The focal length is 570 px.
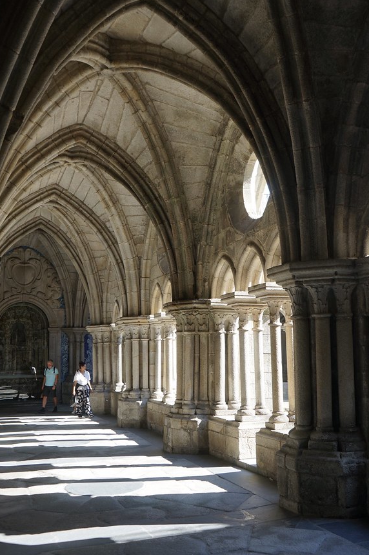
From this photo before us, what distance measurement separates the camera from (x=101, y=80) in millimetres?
7276

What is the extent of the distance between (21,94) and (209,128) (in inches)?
133

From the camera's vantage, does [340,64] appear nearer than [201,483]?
Yes

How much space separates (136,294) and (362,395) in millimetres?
6652

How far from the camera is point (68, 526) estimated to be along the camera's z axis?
4379 millimetres

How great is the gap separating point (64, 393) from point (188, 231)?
33.6 ft

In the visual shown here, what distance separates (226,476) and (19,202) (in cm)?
630

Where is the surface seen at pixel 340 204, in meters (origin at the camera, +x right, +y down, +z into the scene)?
(1.35, -0.63, 4.98)

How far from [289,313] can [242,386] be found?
1246mm

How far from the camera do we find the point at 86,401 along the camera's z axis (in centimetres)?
1262

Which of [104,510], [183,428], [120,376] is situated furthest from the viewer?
[120,376]

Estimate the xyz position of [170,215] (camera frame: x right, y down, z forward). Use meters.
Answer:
(-0.20, -0.90, 8.30)

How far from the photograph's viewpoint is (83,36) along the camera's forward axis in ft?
16.9

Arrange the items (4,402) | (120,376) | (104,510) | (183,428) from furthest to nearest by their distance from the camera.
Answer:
(4,402) > (120,376) > (183,428) > (104,510)

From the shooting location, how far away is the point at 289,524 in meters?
4.36

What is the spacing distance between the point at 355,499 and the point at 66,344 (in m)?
13.4

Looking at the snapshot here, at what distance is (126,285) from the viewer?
36.2 ft

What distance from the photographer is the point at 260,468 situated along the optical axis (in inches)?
245

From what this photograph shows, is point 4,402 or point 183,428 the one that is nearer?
point 183,428

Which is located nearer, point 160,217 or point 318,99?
point 318,99

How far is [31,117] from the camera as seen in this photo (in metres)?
6.41

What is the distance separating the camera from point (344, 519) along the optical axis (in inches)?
178

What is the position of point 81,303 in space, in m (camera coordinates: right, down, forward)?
(-3.05, 0.78, 16.92)
